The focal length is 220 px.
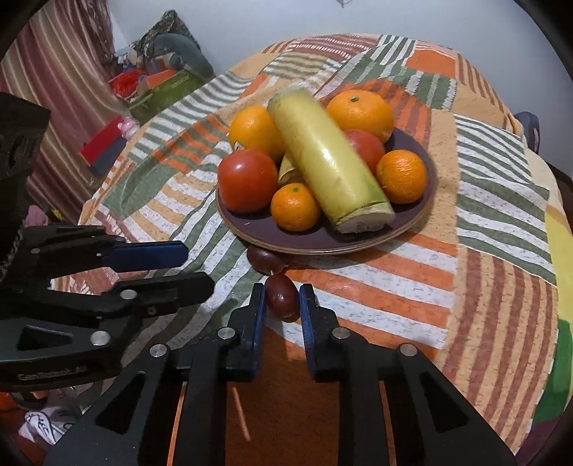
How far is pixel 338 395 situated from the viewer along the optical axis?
0.087 m

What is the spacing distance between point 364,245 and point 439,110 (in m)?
0.270

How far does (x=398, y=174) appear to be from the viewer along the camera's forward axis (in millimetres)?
119

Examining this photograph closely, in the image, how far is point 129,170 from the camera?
313mm

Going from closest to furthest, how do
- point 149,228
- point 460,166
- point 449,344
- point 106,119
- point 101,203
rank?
point 449,344 → point 460,166 → point 149,228 → point 101,203 → point 106,119

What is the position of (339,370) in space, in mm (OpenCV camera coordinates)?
(20, 45, 63)

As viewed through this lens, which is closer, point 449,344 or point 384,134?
point 449,344

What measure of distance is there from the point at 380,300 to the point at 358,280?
0.72 inches

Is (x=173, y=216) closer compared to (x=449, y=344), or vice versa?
(x=449, y=344)

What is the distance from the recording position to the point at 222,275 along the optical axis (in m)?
0.149

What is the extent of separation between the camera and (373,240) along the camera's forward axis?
0.380 feet

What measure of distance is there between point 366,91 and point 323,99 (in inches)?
4.32

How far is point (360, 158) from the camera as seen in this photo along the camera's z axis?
115 millimetres

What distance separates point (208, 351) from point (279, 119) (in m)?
0.136

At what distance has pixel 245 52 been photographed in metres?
1.056

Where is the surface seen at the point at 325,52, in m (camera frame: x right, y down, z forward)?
(0.102, -0.416, 0.360)

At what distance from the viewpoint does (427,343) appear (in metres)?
0.090

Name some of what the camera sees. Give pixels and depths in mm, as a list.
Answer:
- small dark red fruit [283,300]: 113 mm
- long yellow-green fruit [326,161]: 113 mm
- plate [322,240]: 135 mm
- striped cloth [394,294]: 113 mm
